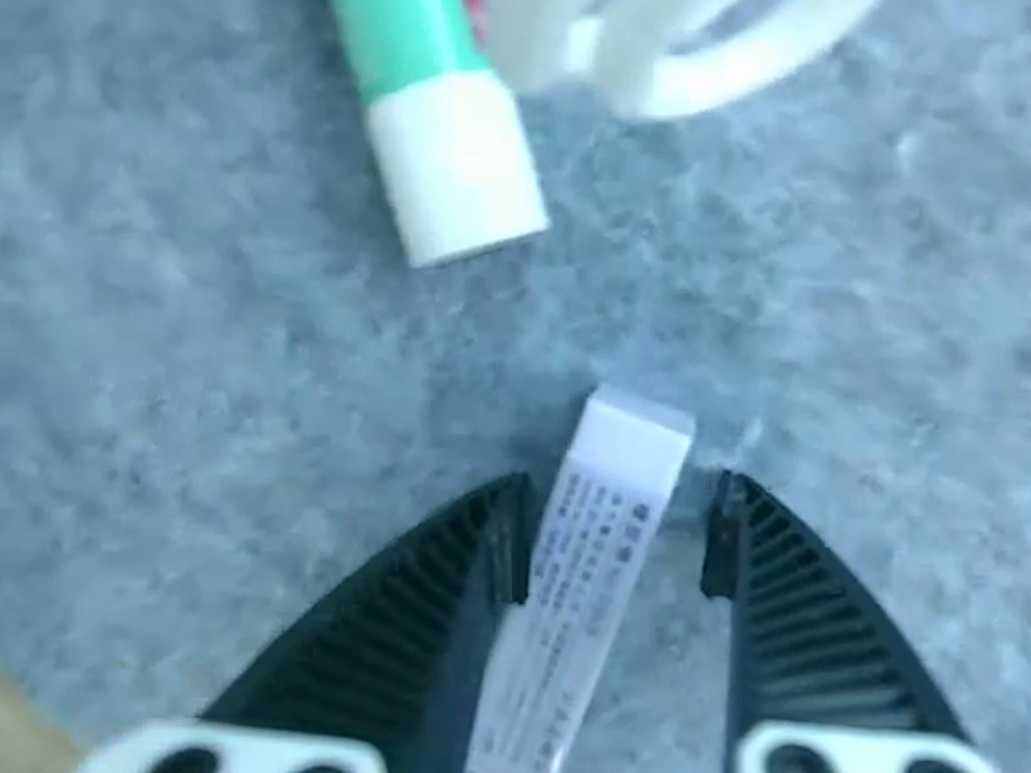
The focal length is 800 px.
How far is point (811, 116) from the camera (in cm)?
11.4
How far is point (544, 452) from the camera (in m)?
0.12
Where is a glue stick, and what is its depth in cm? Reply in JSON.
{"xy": [429, 82], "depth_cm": 10.2}
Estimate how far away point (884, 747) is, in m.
0.07
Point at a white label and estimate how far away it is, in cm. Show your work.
Position in the image: (594, 596)
Edges: (530, 576), (625, 613)
Size in the image = sqrt((625 - 530)^2 + (613 - 576)^2) = 102 px
Real size: about 1.4 cm
Distance = focal length * real size / size in the image = 800 * 1.4 / 102 = 11.0 cm
